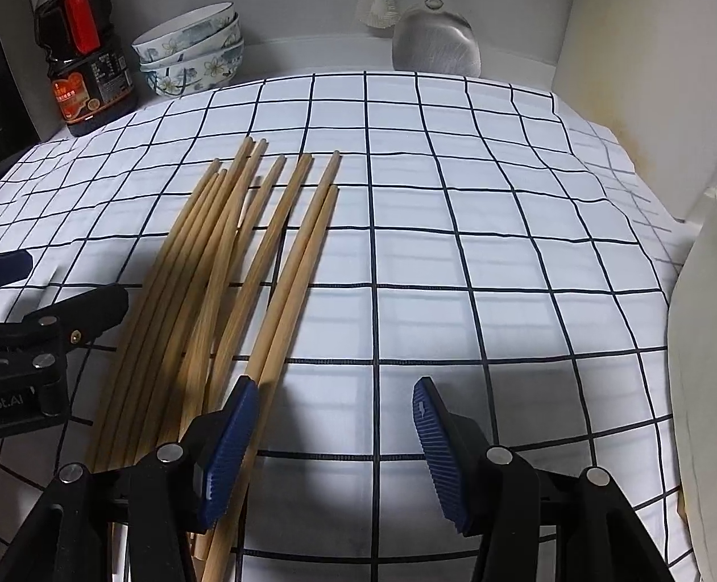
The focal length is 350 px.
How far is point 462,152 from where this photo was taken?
0.24m

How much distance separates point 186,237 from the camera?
0.590 ft

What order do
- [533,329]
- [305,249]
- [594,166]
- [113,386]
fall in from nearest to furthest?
[113,386], [533,329], [305,249], [594,166]

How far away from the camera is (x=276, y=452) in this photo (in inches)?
4.59

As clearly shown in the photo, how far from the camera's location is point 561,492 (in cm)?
6.5

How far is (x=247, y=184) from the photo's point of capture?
20.8cm

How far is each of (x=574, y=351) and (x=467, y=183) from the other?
12.6 centimetres

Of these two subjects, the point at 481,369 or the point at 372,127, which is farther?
the point at 372,127

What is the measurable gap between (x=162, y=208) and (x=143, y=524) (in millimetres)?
203

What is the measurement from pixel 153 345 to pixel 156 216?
0.329 feet

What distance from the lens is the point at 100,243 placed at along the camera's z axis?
0.18m

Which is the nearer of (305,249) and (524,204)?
(305,249)

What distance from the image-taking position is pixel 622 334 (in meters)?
0.15

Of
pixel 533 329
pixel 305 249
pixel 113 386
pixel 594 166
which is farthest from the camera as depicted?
pixel 594 166

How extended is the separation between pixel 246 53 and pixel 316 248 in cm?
34.1

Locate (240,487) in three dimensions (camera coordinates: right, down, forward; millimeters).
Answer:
(-41, 70, 105)

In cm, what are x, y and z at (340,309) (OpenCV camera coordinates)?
(-0.8, 0.8, 15.6)

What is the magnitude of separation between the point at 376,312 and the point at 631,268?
0.561 feet

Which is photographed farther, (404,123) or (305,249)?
(404,123)

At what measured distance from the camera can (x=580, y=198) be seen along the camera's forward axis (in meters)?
0.21

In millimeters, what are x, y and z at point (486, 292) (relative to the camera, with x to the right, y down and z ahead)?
(63, 0, 164)

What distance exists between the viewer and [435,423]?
95mm

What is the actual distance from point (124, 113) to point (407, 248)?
0.39m
